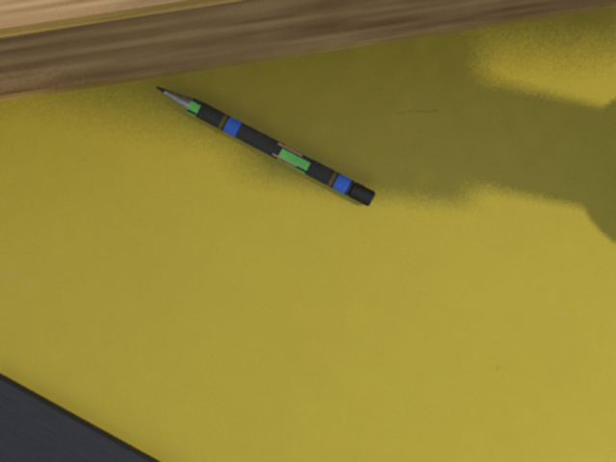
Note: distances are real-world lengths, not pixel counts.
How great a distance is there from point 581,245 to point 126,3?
295 millimetres

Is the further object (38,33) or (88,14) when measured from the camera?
(38,33)

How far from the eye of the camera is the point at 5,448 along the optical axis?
85.0 cm

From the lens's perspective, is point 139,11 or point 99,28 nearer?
point 139,11

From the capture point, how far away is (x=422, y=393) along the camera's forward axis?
0.86 metres

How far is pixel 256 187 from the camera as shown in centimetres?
87.2

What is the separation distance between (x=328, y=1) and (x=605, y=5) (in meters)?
0.14

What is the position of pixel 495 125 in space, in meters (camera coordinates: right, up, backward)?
(0.098, 0.055, -0.875)

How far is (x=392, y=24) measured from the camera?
861 mm

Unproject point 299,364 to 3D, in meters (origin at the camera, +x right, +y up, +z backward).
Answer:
(-0.004, -0.069, -0.866)

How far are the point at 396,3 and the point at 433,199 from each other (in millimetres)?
104

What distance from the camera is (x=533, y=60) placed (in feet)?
2.88

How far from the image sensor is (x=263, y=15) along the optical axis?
86.1 centimetres

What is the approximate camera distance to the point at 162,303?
868 mm

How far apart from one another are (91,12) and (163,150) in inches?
7.08

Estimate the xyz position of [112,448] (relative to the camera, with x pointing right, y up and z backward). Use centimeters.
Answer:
(-10.0, -11.0, -85.0)

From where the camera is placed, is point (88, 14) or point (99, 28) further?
point (99, 28)

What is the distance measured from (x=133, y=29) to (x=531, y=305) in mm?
251

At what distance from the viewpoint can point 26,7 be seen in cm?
70.1

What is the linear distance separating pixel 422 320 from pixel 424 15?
0.516ft

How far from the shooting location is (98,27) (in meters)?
0.86
